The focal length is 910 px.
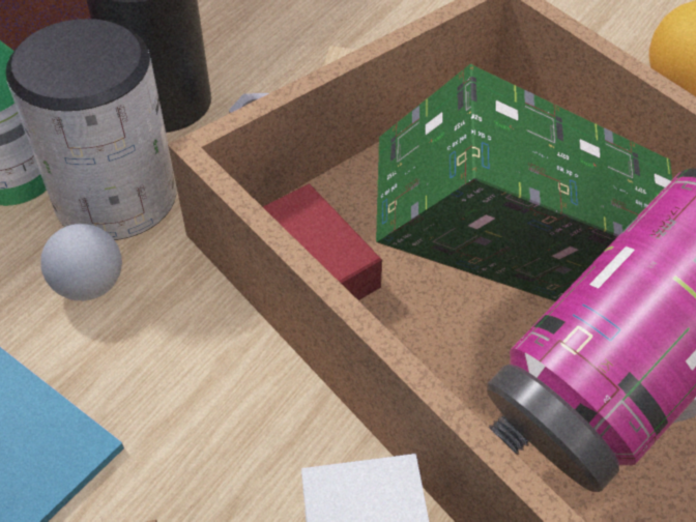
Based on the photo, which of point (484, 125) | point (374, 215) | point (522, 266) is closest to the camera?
point (484, 125)

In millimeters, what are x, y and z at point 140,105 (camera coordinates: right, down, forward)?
(-110, -83, 490)

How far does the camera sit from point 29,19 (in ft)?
2.582

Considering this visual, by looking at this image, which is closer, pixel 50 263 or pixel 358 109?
pixel 50 263

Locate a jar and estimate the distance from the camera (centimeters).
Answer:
(650, 324), 36.0 centimeters

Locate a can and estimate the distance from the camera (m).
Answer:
(94,124), 0.478 m

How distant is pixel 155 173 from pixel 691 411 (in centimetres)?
32.2

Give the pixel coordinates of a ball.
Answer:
(81, 262)

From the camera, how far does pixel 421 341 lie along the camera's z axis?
50.3 centimetres

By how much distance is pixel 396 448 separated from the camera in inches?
17.86

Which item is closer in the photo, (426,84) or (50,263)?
(50,263)

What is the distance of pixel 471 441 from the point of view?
38.4 centimetres

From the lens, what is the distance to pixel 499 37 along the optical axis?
618mm

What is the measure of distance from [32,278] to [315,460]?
20.2cm

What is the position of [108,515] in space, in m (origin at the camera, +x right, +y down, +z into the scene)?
(-0.115, 0.122, 0.443)

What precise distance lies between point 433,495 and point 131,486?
0.148 meters

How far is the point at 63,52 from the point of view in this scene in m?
0.490

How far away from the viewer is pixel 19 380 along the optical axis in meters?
0.483

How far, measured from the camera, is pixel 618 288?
371 mm

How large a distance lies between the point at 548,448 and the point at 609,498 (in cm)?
8.2
